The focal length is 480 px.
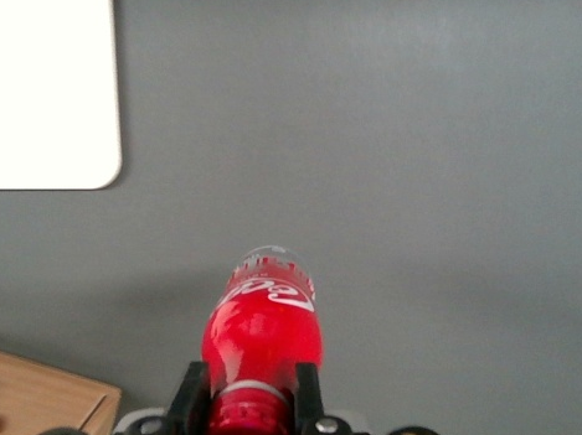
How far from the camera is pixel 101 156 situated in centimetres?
51.4

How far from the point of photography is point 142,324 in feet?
1.804

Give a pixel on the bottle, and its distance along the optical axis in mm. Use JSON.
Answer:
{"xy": [257, 331], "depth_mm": 164}

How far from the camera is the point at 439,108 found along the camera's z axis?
0.523 m

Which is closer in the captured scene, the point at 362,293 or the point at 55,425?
the point at 55,425

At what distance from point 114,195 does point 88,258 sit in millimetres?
80

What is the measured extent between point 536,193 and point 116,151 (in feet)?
1.536

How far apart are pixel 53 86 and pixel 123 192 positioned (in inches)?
5.26

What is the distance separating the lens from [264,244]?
53.9 cm

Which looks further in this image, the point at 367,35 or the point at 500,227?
the point at 500,227

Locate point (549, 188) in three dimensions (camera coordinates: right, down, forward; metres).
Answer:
(0.288, -0.032, 0.542)

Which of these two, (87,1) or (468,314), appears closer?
(87,1)

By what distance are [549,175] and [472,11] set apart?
0.649ft

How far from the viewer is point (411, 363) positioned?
57.0 cm

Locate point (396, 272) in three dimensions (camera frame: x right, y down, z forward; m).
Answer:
(0.120, 0.063, 0.551)

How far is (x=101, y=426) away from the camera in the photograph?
19.73 inches

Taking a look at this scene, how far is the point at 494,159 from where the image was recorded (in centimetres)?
53.4

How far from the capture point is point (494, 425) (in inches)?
23.12
